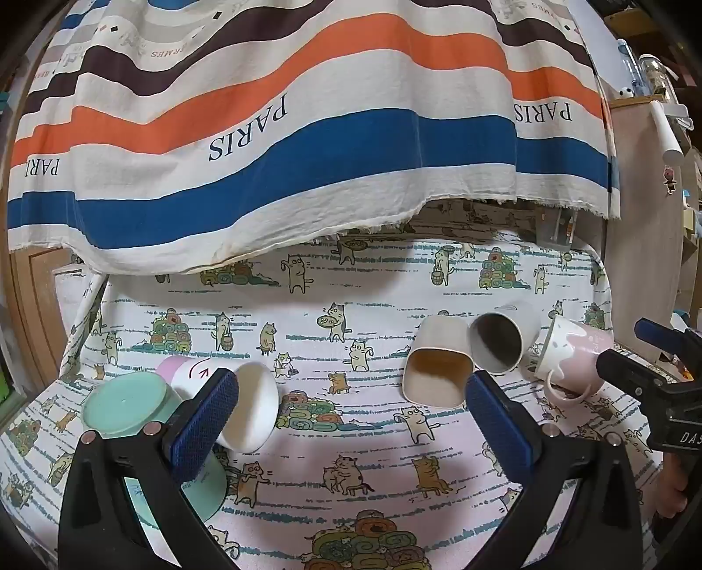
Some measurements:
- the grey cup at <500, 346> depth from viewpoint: 338 millimetres
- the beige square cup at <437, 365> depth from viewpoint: 300 millimetres
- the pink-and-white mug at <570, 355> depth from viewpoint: 216 millimetres
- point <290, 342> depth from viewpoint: 348 millimetres
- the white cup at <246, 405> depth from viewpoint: 227 millimetres
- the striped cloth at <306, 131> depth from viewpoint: 214 millimetres
